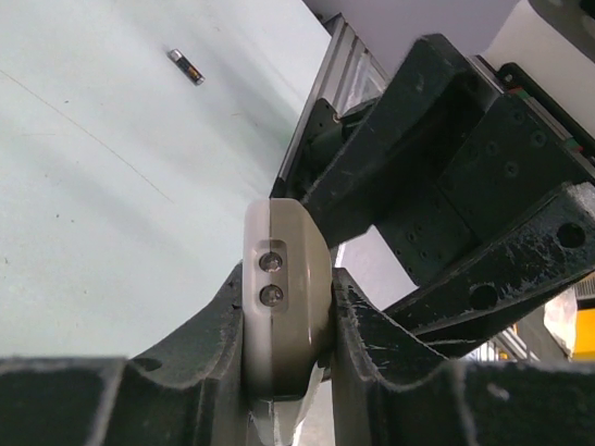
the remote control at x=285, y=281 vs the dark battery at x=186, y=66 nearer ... remote control
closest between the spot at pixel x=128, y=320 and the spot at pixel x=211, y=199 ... spot at pixel x=128, y=320
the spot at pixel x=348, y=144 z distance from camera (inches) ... 7.2
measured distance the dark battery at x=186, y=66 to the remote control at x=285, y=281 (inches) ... 16.9
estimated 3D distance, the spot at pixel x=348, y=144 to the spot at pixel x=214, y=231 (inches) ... 11.7
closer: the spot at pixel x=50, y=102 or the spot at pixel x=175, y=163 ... spot at pixel x=50, y=102
